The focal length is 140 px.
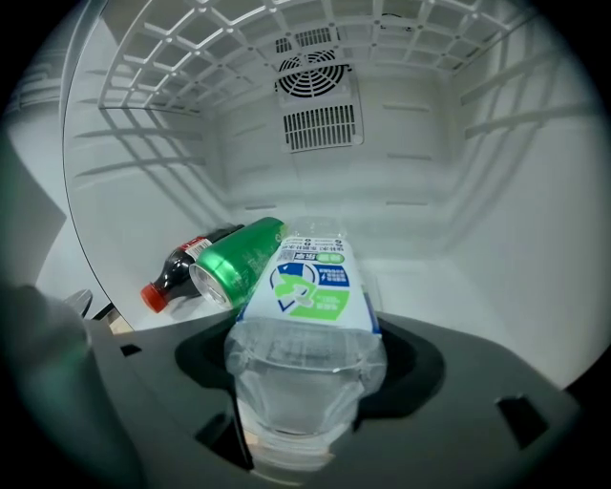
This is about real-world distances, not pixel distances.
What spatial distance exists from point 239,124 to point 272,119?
0.054 m

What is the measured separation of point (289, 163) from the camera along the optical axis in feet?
0.562

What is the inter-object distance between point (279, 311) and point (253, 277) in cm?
6.1

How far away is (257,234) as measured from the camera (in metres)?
0.146

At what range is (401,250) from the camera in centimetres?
17.8

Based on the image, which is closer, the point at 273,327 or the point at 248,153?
the point at 273,327

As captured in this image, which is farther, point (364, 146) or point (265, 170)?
point (265, 170)

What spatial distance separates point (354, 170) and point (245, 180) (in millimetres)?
152

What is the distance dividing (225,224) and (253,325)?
20.1 cm

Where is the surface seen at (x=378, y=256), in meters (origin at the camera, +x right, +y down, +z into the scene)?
(0.100, 0.021, 0.188)

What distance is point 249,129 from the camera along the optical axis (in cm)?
16.1

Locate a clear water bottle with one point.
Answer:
(305, 307)

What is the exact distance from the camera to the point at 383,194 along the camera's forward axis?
15.8 centimetres

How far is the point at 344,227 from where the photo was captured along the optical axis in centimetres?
18.9

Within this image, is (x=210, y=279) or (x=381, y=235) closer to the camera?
(x=210, y=279)

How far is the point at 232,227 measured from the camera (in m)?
0.196

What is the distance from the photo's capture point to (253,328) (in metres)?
0.061

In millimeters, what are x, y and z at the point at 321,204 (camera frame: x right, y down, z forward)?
(19, -48, 184)
